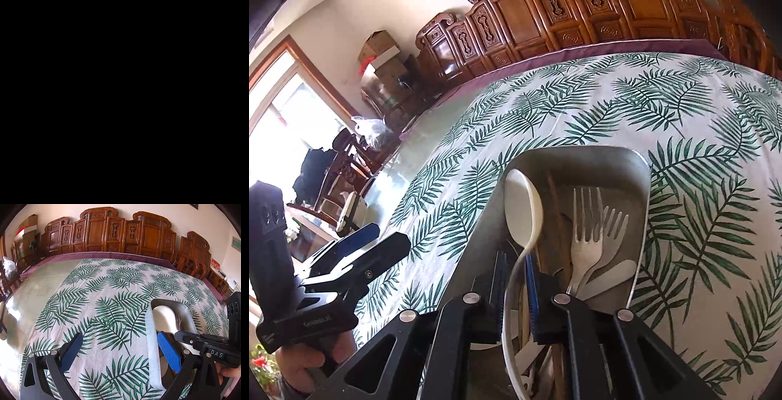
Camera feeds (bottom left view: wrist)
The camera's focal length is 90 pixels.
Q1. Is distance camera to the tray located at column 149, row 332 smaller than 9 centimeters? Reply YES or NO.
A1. NO

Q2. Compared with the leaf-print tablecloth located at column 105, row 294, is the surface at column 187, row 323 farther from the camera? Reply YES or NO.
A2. NO

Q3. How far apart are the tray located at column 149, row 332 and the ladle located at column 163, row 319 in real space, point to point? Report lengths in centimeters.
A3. 4.2

